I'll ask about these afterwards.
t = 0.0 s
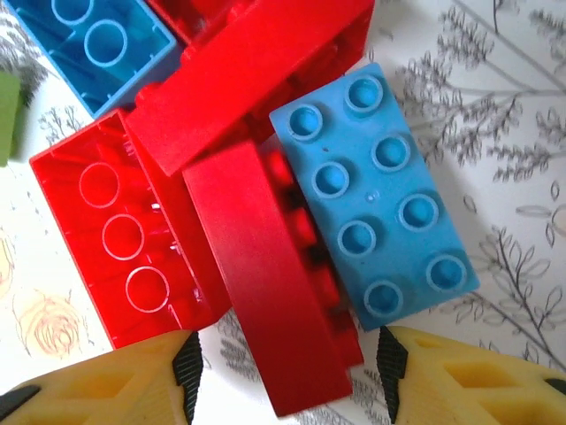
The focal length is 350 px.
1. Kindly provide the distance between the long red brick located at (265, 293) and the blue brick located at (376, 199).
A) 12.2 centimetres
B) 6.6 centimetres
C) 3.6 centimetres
C)
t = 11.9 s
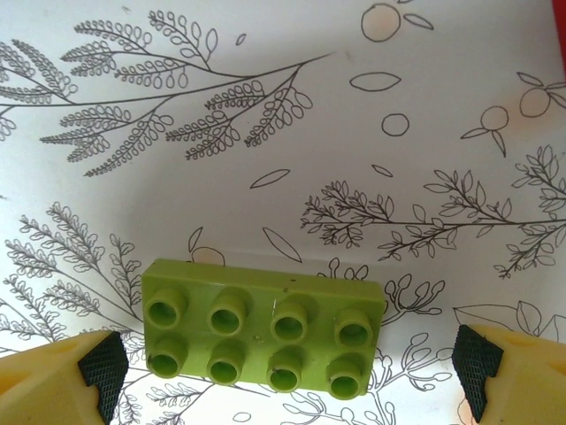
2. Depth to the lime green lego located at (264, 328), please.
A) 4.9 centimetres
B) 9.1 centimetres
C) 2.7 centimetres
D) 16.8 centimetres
B)
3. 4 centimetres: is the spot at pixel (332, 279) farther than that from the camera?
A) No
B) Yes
B)
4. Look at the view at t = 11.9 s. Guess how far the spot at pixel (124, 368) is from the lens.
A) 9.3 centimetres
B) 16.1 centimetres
A)
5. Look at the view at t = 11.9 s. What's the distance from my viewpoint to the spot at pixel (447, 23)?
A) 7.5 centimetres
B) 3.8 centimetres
A)
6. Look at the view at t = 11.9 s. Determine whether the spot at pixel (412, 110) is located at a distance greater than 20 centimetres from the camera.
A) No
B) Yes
A)
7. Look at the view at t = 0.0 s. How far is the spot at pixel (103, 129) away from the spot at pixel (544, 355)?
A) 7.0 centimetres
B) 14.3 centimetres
B)
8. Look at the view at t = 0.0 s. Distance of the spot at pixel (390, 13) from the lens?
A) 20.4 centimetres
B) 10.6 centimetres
B)
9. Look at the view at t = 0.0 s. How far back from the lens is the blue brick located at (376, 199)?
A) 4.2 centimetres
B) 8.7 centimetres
B)
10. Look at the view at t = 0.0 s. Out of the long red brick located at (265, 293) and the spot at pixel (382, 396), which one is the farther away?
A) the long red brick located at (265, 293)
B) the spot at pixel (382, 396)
B)
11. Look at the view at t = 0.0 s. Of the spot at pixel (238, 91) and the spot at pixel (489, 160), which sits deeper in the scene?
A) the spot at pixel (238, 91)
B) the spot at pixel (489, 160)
B)
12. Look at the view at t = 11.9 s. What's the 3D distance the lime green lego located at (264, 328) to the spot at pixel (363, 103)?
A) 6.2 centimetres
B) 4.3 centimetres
A)
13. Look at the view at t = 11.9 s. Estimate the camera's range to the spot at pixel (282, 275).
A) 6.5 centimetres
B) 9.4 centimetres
B)
